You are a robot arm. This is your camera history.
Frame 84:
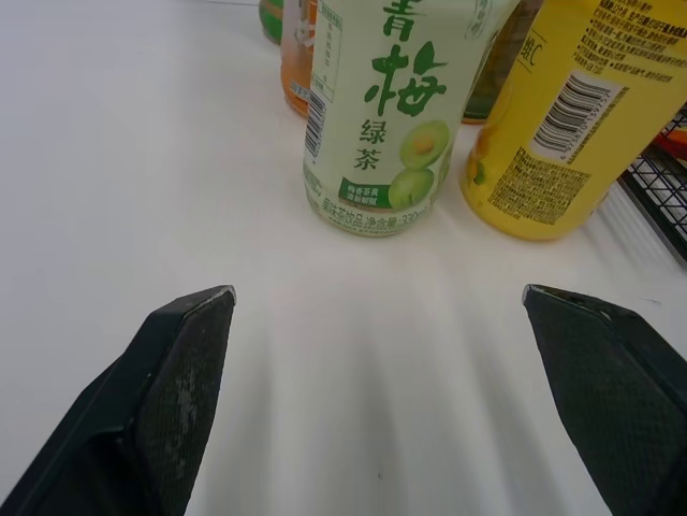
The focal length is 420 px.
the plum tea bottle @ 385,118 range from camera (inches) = 5.3
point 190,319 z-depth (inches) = 3.0
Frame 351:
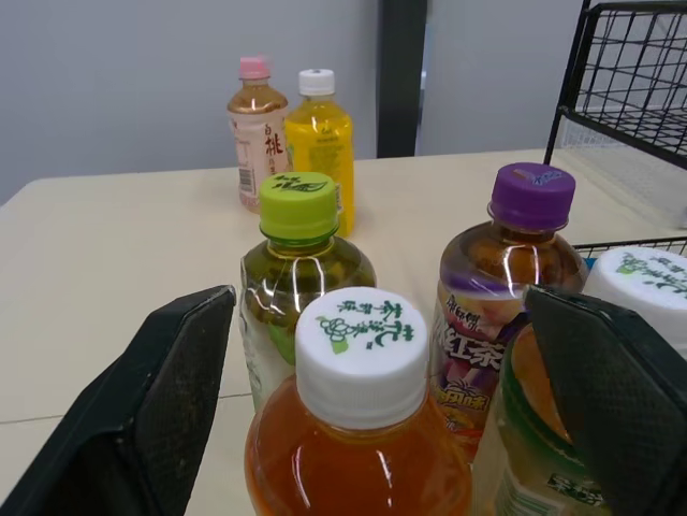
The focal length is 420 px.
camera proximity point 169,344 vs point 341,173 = point 169,344
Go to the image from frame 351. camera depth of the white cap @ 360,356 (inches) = 3.3
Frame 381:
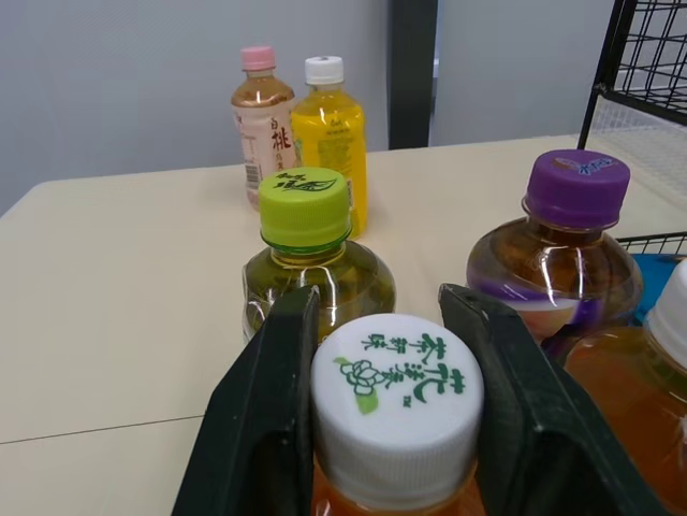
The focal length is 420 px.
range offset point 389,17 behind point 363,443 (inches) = 22.6
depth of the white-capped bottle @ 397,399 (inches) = 2.7
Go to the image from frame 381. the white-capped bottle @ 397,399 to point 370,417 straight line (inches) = 0.2
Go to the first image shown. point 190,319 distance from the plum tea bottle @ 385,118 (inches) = 3.6
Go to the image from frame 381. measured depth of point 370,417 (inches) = 2.6
